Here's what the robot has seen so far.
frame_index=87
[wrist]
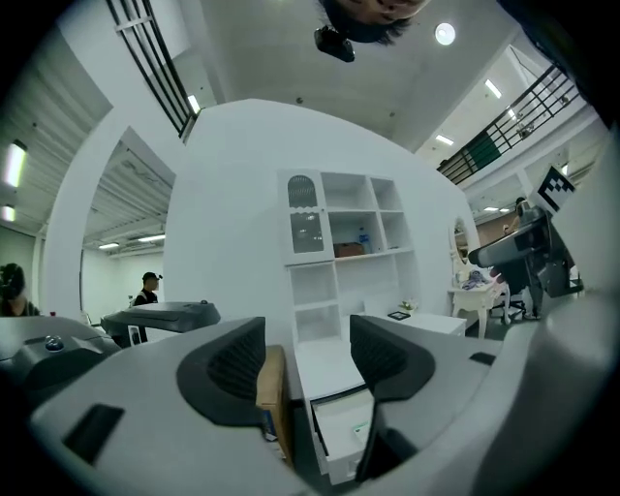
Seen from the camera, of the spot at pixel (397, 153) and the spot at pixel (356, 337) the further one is the spot at pixel (397, 153).
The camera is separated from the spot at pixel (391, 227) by 4.0 ft.
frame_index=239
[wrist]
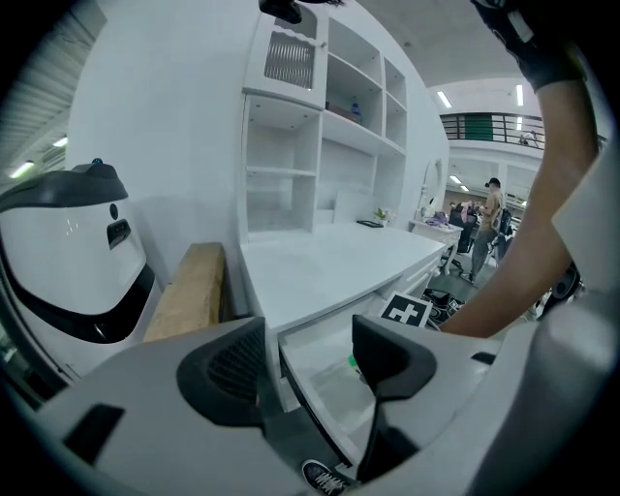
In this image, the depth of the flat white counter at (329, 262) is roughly 1.3 ft.
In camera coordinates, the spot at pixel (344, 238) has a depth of 2.0 ft.
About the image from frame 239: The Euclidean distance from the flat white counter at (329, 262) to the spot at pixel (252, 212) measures 1.7 ft.
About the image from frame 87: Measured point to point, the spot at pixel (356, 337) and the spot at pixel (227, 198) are 5.0 ft apart.
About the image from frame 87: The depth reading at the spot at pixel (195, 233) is 3.8 ft.
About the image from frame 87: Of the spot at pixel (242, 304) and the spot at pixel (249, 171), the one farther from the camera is the spot at pixel (249, 171).
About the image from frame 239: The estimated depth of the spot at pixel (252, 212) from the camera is 2.4 ft.
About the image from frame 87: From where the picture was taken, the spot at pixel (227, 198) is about 4.2 ft away.
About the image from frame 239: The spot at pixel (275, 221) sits 2.5 ft from the camera.
